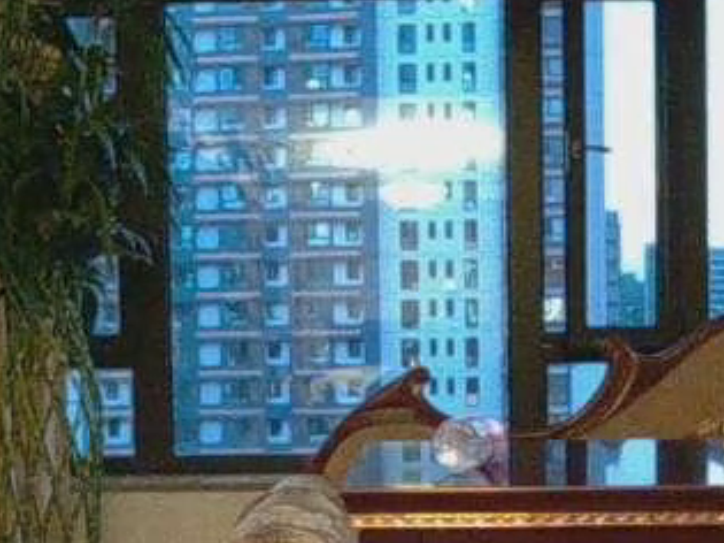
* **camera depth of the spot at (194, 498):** 265 centimetres
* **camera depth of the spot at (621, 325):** 280 centimetres
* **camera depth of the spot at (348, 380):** 279 centimetres
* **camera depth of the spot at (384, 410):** 221 centimetres
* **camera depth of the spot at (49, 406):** 211 centimetres
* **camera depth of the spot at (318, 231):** 281 centimetres
